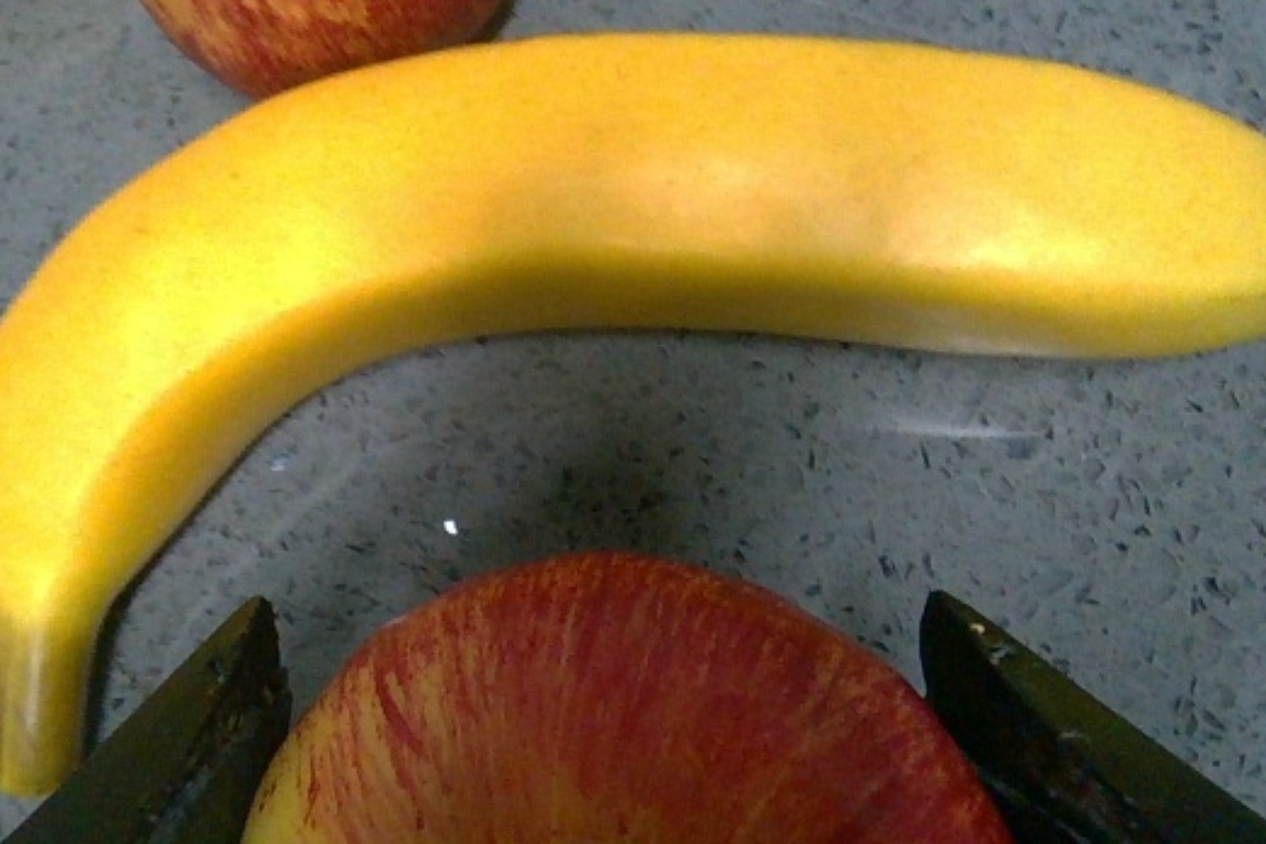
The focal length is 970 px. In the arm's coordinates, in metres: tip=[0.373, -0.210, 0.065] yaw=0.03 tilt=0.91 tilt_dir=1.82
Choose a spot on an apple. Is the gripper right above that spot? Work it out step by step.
Apple: at (600, 762)
Spot straight below the gripper: (578, 610)
Error right in the picture ≈ 0.007 m
Error up in the picture ≈ -0.015 m
Picture right, in the arm's axes = (cos(yaw), sin(yaw)) = (cos(0.03), sin(0.03)) = (1.000, 0.030)
Picture up, in the arm's axes = (-sin(yaw), cos(yaw)) = (-0.030, 1.000)
Move = error right · picture right + error up · picture up = 0.007 · (1.000, 0.030) + (-0.015) · (-0.030, 1.000) = (0.007, -0.015) m
New position = tip + move = (0.373, -0.210) + (0.007, -0.015) = (0.380, -0.225) m
Length of the move = √(0.007² + (-0.015)²) = 0.017 m
Lined up (within 0.02 m)? 0.017 < 0.02, so yes
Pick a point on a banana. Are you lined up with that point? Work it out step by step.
Banana: at (913, 197)
Spot straight below the gripper: (578, 610)
Error right in the picture ≈ 0.039 m
Error up in the picture ≈ 0.048 m
Picture right, in the arm's axes = (cos(yaw), sin(yaw)) = (cos(0.03), sin(0.03)) = (1.000, 0.030)
Picture up, in the arm's axes = (-sin(yaw), cos(yaw)) = (-0.030, 1.000)
Move = error right · picture right + error up · picture up = 0.039 · (1.000, 0.030) + 0.048 · (-0.030, 1.000) = (0.038, 0.049) m
New position = tip + move = (0.373, -0.210) + (0.038, 0.049) = (0.411, -0.161) m
Length of the move = √(0.038² + 0.049²) = 0.062 m
Lined up (within 0.02 m)? 0.062 ≥ 0.02, so no
